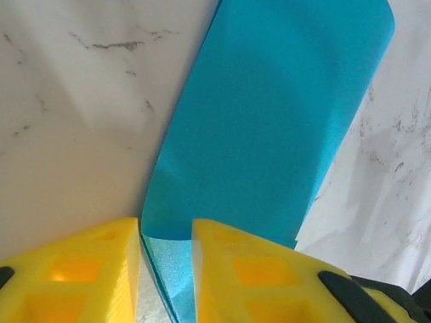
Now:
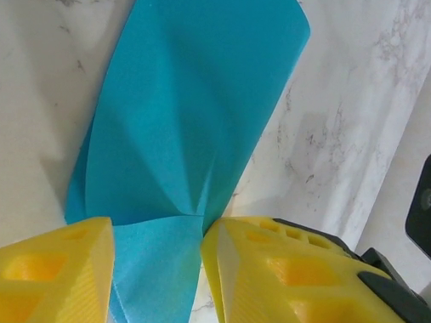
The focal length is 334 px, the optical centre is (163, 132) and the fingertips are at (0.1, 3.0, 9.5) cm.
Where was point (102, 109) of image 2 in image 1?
[170, 139]
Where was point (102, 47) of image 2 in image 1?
[169, 81]
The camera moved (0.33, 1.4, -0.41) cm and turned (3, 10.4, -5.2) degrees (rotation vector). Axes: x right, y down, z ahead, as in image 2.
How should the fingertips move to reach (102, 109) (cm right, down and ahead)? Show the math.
In image 1: (170, 139)
Lens distortion: small
With the camera's turn undone = (170, 139) rotated by (-3, -10.4, 5.2) degrees = (107, 155)
Disparity in y = 155 - 109 = 46 px
Pixels from centre = 155 - 132 = 23 px
Depth = (focal length * move down - pixels from centre * move ahead) / disparity = (334 * 1.4 - 23 * (-0.41)) / 46 = (467.6 - (-9.43)) / 46 = 477.03 / 46 = 10.4 cm
Right of the camera = (x - centre x) * depth / focal length = (102 - 163) * 10.4 / 334 = -1.9 cm
Down from the camera = (y - centre y) * depth / focal length = (109 - 132) * 10.4 / 334 = -0.7 cm
Offset = (right, down, depth) - fingertips = (-1.9, -0.7, 10.4) - (0.1, 3.0, 9.5) = (-2.0, -3.7, 0.9) cm
If I closed now, would that point be between the fingertips? no
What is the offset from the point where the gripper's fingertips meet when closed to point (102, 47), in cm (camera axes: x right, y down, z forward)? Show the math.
In image 1: (169, 81)
Lens distortion: small
With the camera's turn undone = (169, 81) rotated by (-3, -10.4, 5.2) degrees = (112, 96)
Disparity in y = 96 - 47 = 49 px
Pixels from centre = 96 - 132 = -36 px
Depth = (focal length * move down - pixels from centre * move ahead) / disparity = (334 * 1.4 - (-36) * (-0.41)) / 49 = (467.6 - 14.76) / 49 = 452.84 / 49 = 9.2 cm
Right of the camera = (x - centre x) * depth / focal length = (102 - 163) * 9.2 / 334 = -1.7 cm
Down from the camera = (y - centre y) * depth / focal length = (47 - 132) * 9.2 / 334 = -2.3 cm
Offset = (right, down, depth) - fingertips = (-1.7, -2.3, 9.2) - (0.1, 3.0, 9.5) = (-1.8, -5.3, -0.3) cm
If I closed now, would that point be between the fingertips? no
